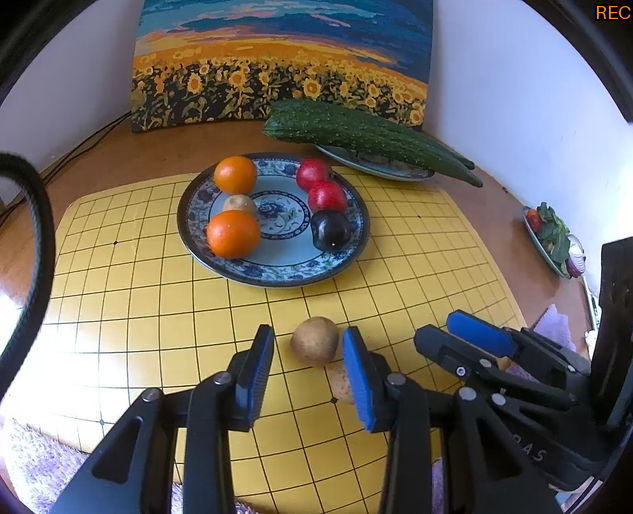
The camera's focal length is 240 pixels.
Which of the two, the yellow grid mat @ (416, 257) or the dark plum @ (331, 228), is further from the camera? the yellow grid mat
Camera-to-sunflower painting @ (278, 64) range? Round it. 25 centimetres
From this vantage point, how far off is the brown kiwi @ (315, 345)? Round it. 11 centimetres
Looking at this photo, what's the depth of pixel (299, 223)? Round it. 18 centimetres
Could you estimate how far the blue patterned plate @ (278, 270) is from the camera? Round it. 15 centimetres
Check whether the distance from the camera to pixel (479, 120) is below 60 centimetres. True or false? true
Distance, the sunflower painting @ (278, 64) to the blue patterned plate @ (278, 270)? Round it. 31 centimetres
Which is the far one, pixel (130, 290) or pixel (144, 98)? pixel (144, 98)
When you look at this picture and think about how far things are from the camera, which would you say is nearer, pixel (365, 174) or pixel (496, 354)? pixel (496, 354)
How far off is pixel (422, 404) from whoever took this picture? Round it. 6 centimetres
